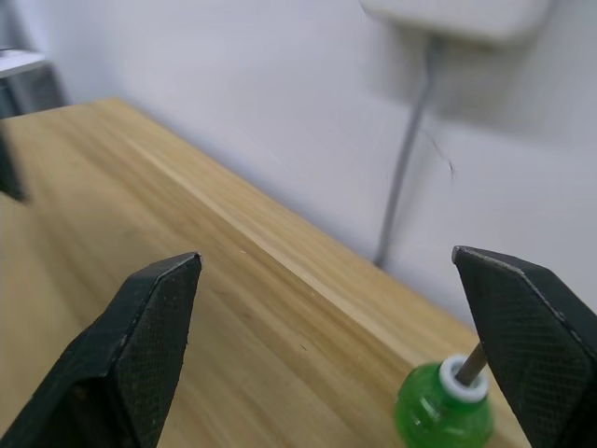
- viewer distance to the surface at column 243, row 195 (cm): 34.7
- camera range to the surface at column 246, row 369 (cm): 20.8
- the surface at column 471, row 27 z-depth (cm): 16.3
- measured depth of the surface at column 355, row 120 (cm): 26.2
- the surface at column 115, row 268 depth (cm): 26.0
- range the surface at column 115, row 268 to the surface at column 243, row 195 (cm): 13.2
- the surface at column 408, row 129 depth value (cm): 23.3
- distance camera to the surface at column 256, row 231 (cm): 30.8
